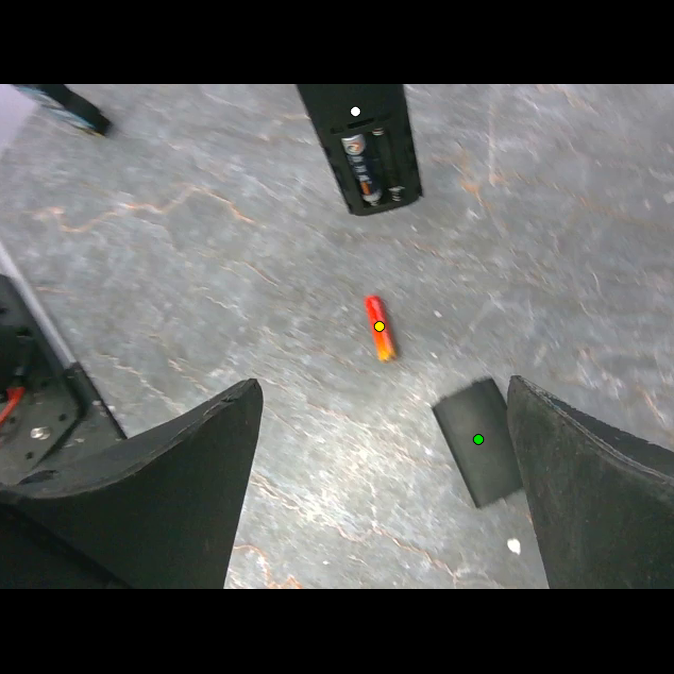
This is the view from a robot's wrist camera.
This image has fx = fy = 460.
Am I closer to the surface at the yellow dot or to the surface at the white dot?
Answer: Should be the surface at the white dot.
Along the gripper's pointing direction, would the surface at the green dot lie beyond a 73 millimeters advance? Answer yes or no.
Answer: no
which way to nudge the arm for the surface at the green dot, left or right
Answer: Right, no doubt.
